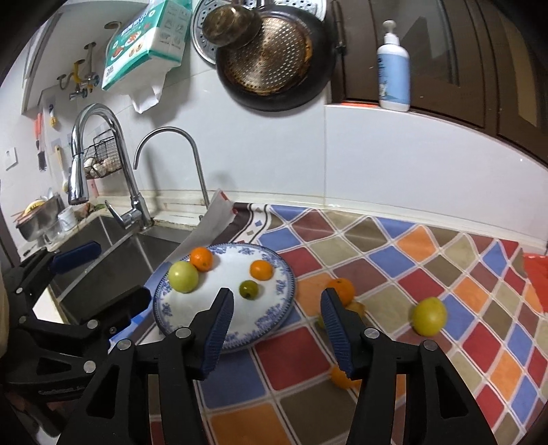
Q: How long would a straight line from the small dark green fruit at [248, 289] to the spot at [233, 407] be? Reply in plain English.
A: Somewhere around 15.9 centimeters.
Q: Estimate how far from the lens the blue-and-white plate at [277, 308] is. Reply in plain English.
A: Roughly 26.6 centimeters from the viewpoint.
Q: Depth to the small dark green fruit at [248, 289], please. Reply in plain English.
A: Around 28.2 centimeters.
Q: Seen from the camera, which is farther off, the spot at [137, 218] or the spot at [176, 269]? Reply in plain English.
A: My answer is the spot at [137, 218].
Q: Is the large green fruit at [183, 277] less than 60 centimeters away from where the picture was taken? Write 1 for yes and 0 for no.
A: 1
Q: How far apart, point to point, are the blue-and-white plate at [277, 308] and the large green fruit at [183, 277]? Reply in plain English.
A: About 14.6 centimeters.
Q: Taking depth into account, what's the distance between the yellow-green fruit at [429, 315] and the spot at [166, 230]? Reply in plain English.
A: I'd say 59.4 centimeters.
